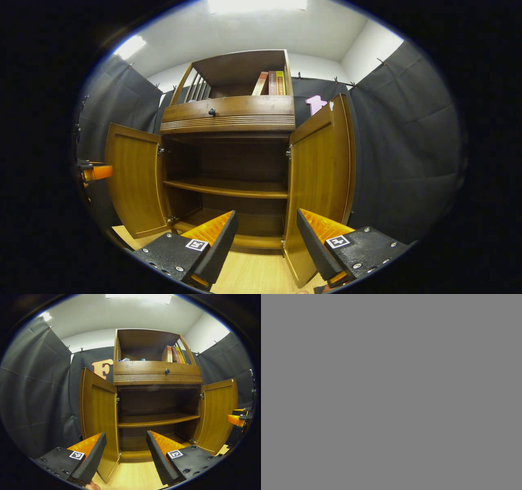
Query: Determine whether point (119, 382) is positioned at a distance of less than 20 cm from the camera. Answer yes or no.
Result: no
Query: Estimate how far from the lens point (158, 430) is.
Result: Somewhere near 74.9 cm.
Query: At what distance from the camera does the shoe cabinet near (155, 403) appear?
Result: I'd say 75.0 cm.
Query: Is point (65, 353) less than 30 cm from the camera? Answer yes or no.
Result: no
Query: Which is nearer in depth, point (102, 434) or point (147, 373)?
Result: Going with point (102, 434).
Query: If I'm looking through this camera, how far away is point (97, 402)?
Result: 22.7 cm or so.
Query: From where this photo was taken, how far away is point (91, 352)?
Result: It's 103.4 cm away.
